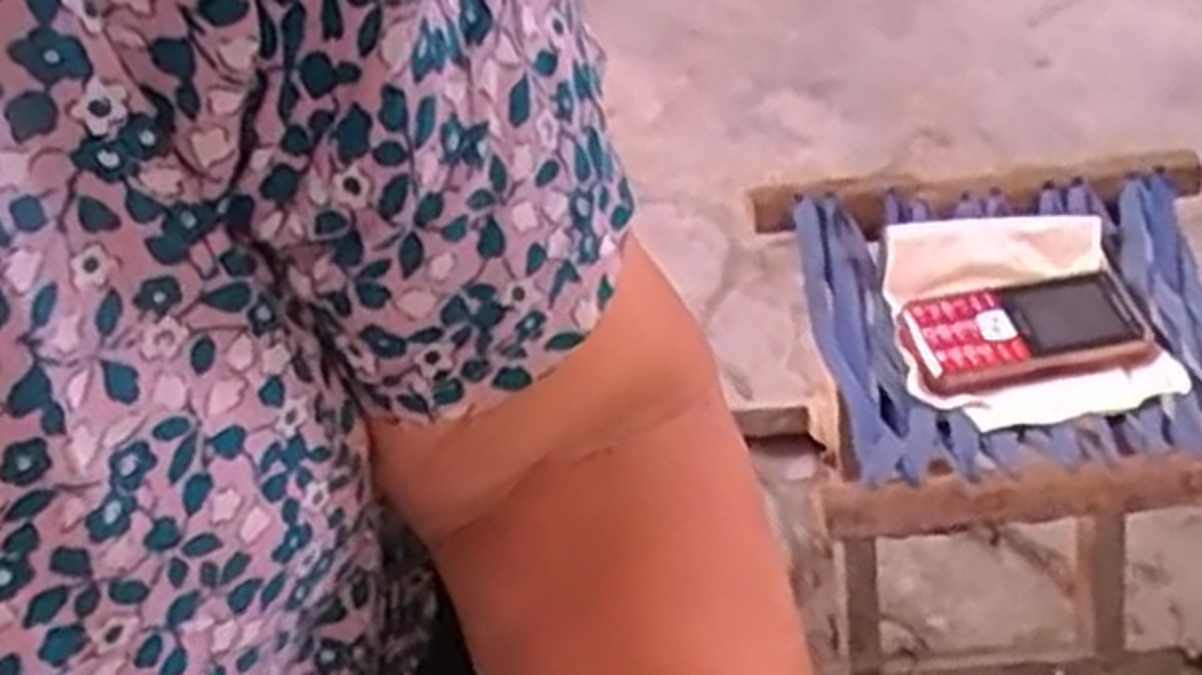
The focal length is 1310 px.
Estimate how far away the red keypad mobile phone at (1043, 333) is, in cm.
69.0
